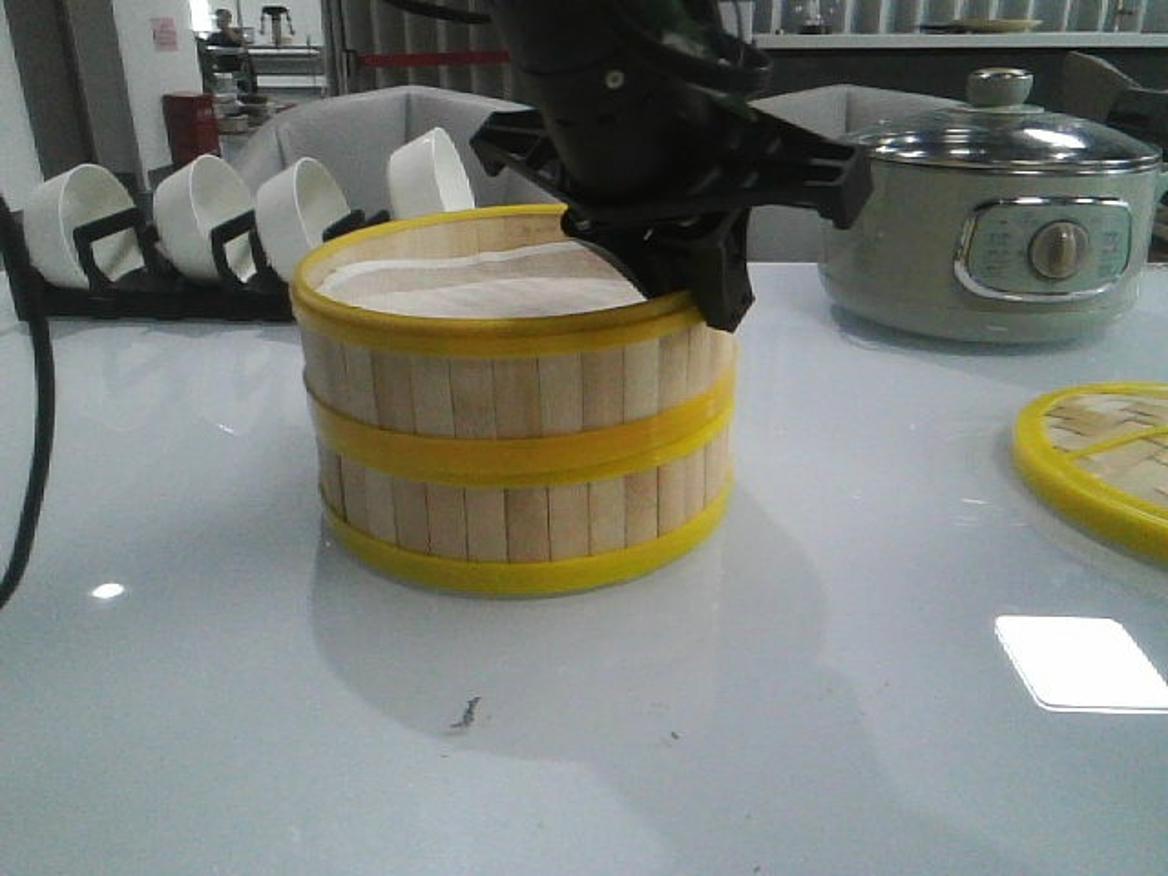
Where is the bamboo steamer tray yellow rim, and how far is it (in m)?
(504, 338), 0.351 m
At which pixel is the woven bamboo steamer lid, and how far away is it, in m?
(1097, 451), 0.473 m
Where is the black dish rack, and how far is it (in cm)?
(115, 258), 85.3 cm
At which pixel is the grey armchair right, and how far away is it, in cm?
(778, 234), 108.3 cm
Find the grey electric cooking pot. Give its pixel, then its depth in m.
(997, 219), 0.628 m
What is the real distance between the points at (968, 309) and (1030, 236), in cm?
6.4
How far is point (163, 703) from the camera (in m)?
0.34
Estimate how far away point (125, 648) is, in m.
0.37
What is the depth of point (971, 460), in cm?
53.0
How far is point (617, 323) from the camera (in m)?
0.36
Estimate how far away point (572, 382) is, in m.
0.36
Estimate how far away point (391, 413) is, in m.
0.37
